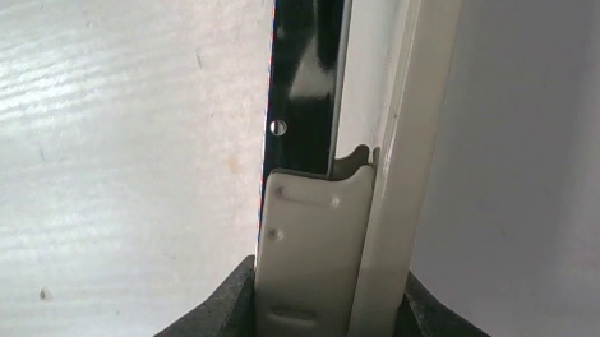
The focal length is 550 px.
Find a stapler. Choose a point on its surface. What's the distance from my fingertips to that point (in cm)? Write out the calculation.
Where the fingertips would meet: pixel (322, 269), depth ≈ 14.9 cm
Stapler: pixel (319, 225), depth ≈ 10.9 cm
Forward = object depth − fingertip depth = 10.9 − 14.9 = -4.0 cm
Right of the fingertips ≈ 0.0 cm
Down from the fingertips ≈ -1.3 cm
Straight-line distance = √(forward² + right² + down²) = √((-4.0)² + 0.0² + (-1.3)²) = 4.2 cm
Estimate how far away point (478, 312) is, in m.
0.153
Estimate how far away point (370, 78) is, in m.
0.143
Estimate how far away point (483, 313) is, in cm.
15.2
